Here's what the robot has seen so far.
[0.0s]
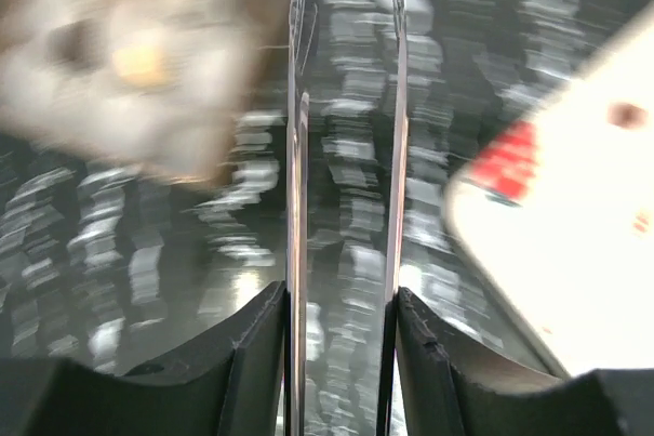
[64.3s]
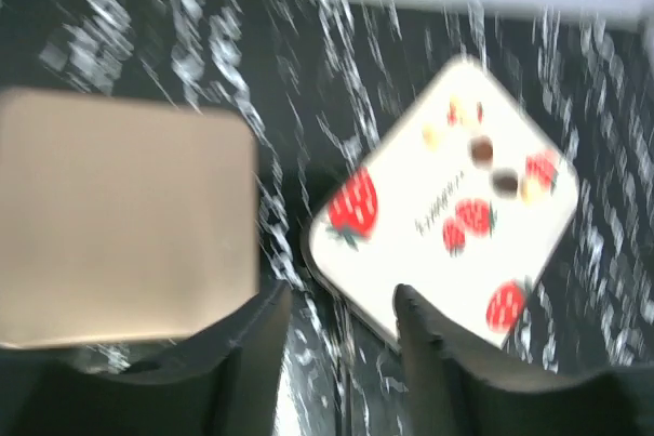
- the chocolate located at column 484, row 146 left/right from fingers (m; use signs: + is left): -0.175
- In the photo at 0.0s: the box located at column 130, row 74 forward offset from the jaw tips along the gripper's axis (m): 0.234
